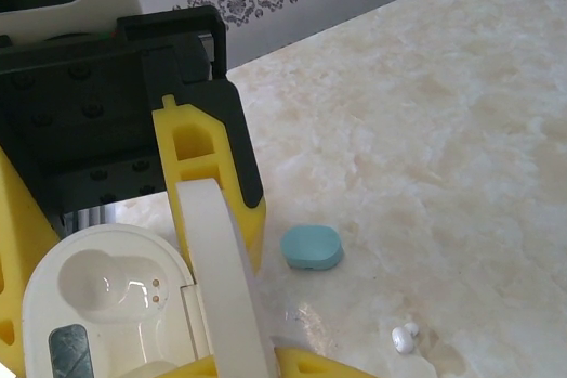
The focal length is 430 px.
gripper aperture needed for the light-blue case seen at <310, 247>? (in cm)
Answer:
Just about 6.0cm.
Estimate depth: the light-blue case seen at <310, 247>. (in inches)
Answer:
About 16.2in.
